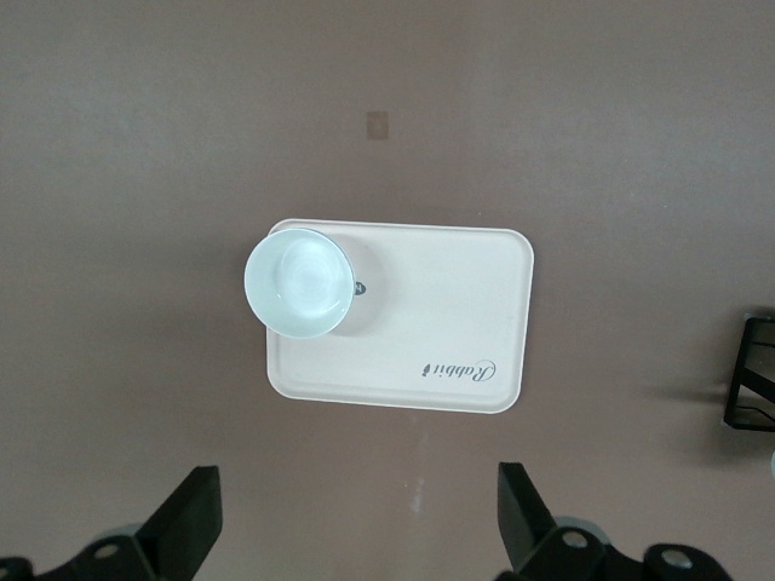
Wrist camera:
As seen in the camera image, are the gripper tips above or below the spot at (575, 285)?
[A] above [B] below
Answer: B
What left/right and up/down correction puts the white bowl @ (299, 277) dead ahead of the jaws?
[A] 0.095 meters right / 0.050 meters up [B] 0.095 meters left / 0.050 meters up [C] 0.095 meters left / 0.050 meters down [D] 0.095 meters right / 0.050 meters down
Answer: B
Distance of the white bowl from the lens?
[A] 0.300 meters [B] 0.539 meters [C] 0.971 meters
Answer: B
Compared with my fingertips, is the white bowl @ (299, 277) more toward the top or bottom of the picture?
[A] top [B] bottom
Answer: A
